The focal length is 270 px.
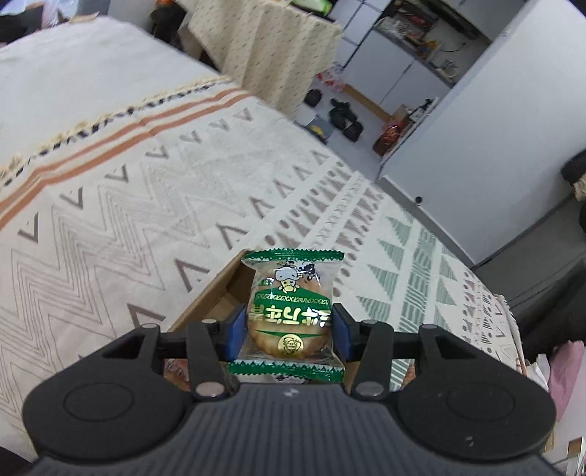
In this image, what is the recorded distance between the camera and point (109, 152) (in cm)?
34.6

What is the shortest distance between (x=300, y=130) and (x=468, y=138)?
113.7cm

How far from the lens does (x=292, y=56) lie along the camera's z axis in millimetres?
648

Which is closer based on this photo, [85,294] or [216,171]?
[85,294]

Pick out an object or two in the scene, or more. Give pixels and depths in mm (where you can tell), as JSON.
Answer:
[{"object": "open cardboard box", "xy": [205, 304]}, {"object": "green-wrapped round cracker packet", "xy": [291, 304], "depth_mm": 131}, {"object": "white wall", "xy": [494, 128], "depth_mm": 1047}, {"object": "patterned bedspread", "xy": [147, 190], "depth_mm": 345}]

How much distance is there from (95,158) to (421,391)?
463 mm

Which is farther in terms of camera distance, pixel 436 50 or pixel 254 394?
pixel 436 50

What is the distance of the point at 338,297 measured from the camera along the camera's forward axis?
1.272 feet

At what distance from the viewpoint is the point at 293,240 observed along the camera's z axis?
1.354ft

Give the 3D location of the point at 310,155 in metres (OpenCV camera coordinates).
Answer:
(0.044, -0.194, 0.579)

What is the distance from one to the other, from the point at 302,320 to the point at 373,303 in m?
0.321

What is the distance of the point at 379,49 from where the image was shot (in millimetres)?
1940

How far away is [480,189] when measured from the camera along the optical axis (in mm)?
1289

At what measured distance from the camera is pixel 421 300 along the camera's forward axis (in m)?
0.477

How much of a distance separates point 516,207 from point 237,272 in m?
1.702

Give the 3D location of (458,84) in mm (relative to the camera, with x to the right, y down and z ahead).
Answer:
(940, -889, 1112)

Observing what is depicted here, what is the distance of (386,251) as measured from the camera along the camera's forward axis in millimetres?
512

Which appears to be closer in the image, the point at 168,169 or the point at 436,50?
the point at 168,169
